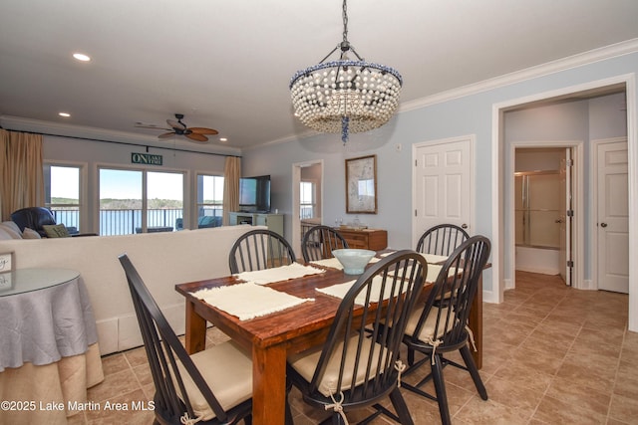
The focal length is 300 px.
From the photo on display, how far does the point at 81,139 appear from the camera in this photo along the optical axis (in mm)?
5543

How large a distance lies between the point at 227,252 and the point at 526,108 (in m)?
4.13

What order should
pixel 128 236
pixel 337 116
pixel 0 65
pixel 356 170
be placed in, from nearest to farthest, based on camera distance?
pixel 337 116 < pixel 128 236 < pixel 0 65 < pixel 356 170

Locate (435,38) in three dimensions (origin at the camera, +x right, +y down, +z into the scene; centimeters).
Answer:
(98, -147, 250)

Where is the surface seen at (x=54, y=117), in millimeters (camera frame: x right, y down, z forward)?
(-4355, -1558, 4887)

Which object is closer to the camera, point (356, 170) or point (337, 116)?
point (337, 116)

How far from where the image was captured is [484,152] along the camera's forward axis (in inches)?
133

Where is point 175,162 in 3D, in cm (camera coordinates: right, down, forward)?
(-321, -112, 666)

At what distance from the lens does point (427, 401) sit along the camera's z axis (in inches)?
68.3

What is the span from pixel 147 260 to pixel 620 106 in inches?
217

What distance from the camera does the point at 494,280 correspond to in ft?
11.0

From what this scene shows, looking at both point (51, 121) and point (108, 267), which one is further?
point (51, 121)

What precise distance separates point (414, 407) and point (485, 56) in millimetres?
3004

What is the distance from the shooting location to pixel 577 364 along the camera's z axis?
2111 mm

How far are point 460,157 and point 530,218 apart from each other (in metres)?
2.95

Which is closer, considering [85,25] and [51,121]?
[85,25]

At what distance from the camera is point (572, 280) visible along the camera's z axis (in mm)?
4078

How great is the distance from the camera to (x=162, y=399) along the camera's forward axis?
1.03 meters

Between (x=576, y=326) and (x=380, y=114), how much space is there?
2743mm

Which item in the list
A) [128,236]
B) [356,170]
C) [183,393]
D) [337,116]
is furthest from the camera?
[356,170]

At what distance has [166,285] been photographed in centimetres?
250

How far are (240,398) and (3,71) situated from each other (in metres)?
4.28

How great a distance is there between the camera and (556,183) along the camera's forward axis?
521 centimetres
